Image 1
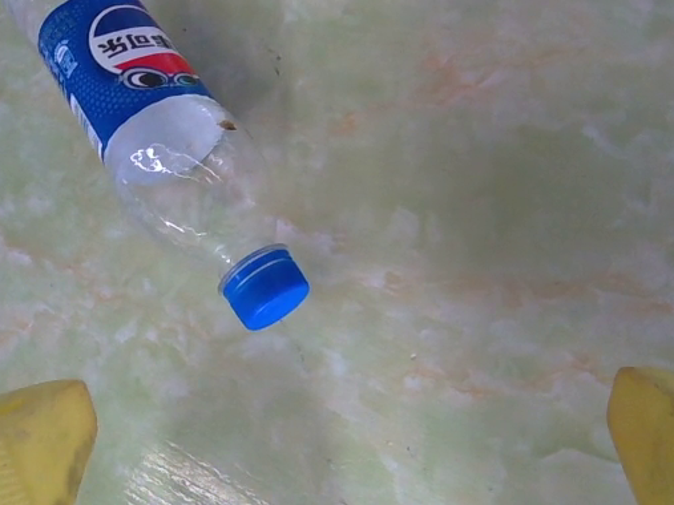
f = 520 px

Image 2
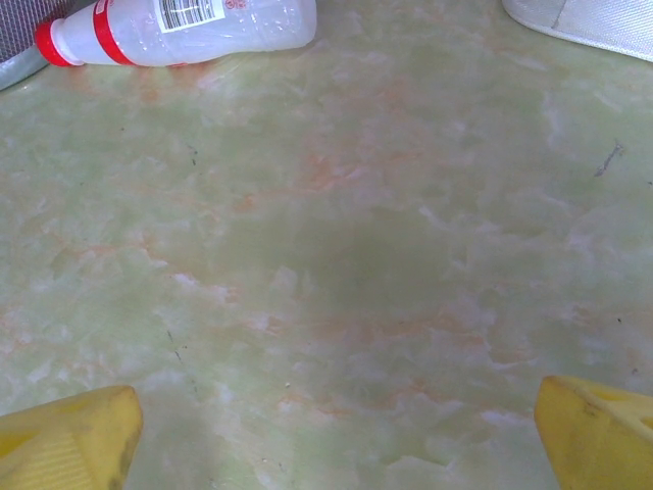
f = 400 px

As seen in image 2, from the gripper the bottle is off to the left.
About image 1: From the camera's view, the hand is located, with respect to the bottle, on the right.
